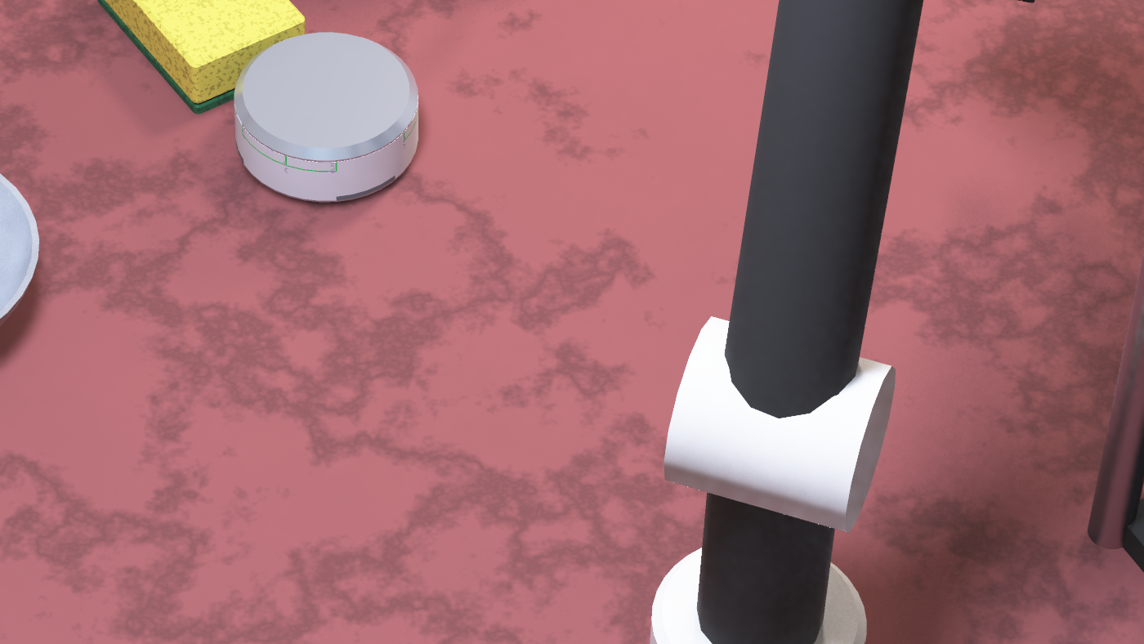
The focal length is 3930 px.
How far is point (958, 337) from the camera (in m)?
1.768
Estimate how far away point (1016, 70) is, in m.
1.887
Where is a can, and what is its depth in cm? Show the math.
Pixel: (326, 117)
Edges: (234, 117), (417, 117)
Apparent size = 417 - 234 = 183 px
Physical size ≈ 8.4 cm
Distance = focal length * physical size / apparent size = 3930 * 8.4 / 183 = 180.4 cm
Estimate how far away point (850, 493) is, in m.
1.493
